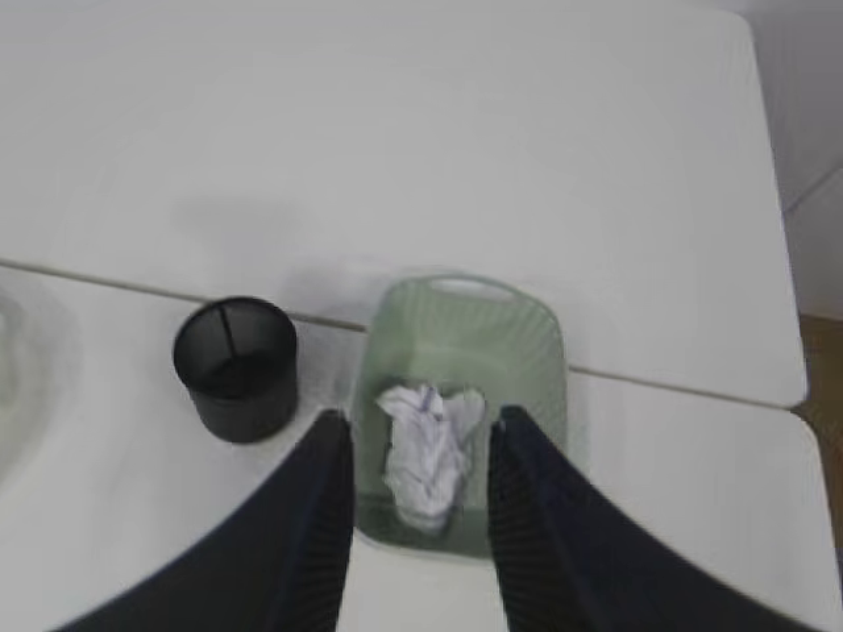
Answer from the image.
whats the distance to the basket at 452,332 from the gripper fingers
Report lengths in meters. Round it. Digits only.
0.45
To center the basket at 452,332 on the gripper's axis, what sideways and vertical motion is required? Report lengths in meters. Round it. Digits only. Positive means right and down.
0.04, 0.19
